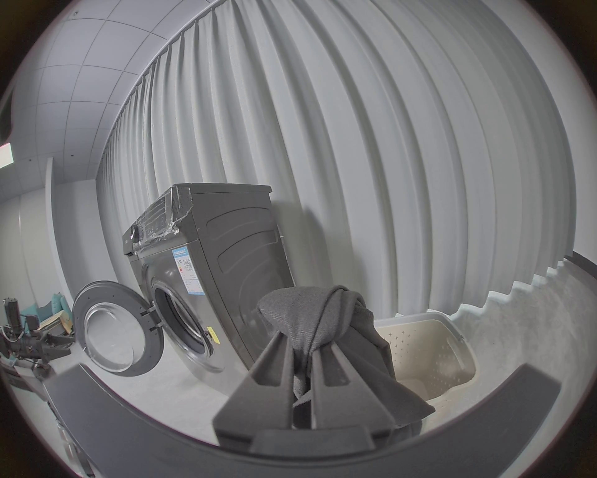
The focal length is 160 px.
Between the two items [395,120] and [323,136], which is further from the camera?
[323,136]

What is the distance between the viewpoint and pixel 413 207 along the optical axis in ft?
1.96

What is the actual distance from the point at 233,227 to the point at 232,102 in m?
0.87

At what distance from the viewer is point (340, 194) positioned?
75.1cm

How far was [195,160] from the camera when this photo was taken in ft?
3.02

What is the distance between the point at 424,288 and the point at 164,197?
40.76 inches

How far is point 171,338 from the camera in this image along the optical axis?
0.55 metres

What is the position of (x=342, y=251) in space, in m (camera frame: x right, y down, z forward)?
(0.214, 0.063, 0.776)

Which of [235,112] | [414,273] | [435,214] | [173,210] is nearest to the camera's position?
[173,210]

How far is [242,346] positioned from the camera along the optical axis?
35.8 cm

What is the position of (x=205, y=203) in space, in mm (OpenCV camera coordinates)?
(-221, -81, 342)

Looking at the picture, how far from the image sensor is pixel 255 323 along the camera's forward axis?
423mm

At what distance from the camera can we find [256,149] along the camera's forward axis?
29.16 inches

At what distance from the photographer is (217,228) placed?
37.0 cm

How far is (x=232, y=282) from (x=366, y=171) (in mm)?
647

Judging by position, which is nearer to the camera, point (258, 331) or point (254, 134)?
point (258, 331)

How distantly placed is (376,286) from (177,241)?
2.728ft
